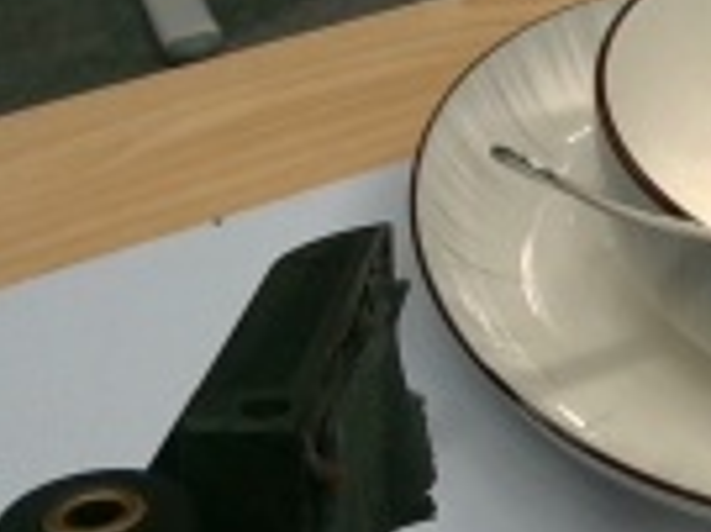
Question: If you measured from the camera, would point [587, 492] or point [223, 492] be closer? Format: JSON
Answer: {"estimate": "point [223, 492]"}

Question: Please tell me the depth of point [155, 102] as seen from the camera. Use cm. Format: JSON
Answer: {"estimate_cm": 38.2}

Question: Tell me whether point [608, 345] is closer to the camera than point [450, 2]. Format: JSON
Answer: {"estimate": true}

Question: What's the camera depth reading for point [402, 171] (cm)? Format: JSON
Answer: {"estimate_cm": 32.1}

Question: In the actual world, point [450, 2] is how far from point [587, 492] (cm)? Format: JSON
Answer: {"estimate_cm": 22.1}

